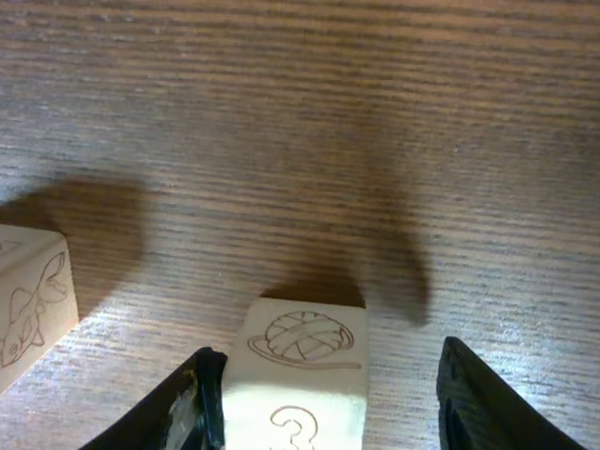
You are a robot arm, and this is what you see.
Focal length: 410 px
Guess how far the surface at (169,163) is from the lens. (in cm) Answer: around 10.0 centimetres
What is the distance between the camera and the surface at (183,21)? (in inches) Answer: around 3.4 inches
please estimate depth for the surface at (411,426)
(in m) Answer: around 0.119 metres
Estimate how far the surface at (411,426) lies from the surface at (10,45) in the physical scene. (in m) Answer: around 0.144 metres
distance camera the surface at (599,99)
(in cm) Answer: around 8.0 centimetres
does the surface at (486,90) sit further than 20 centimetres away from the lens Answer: no
